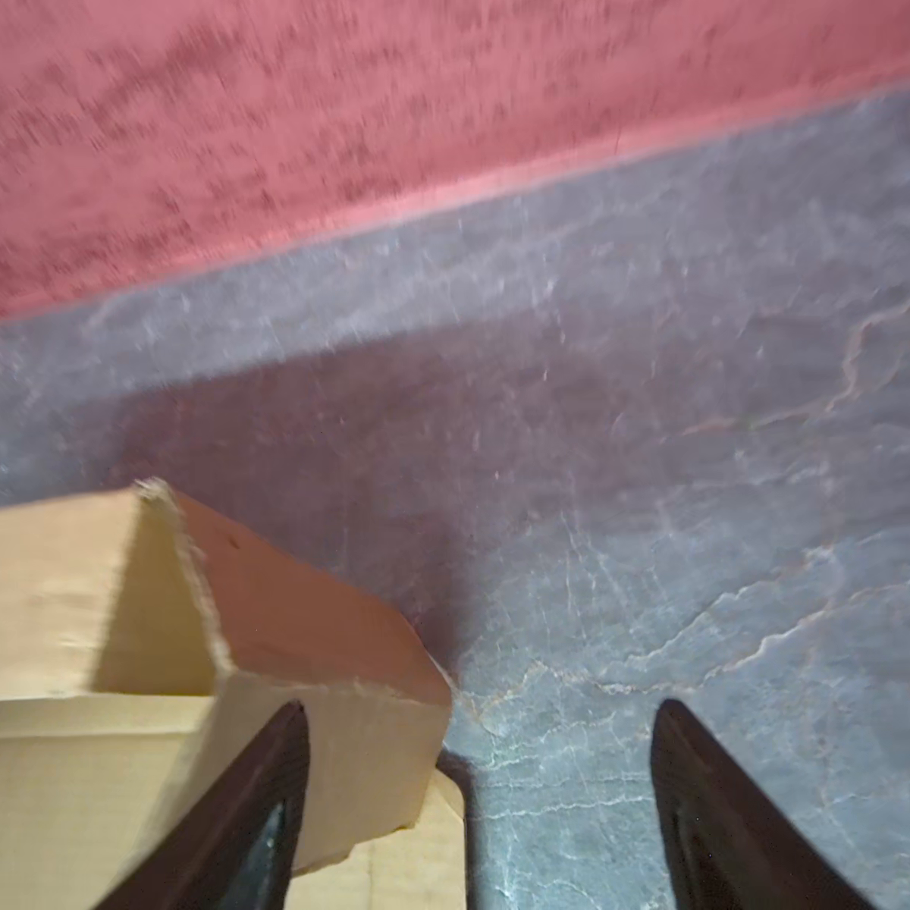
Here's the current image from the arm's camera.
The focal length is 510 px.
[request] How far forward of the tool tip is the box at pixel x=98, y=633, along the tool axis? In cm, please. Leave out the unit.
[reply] 2.9
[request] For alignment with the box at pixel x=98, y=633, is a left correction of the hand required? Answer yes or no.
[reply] Yes.
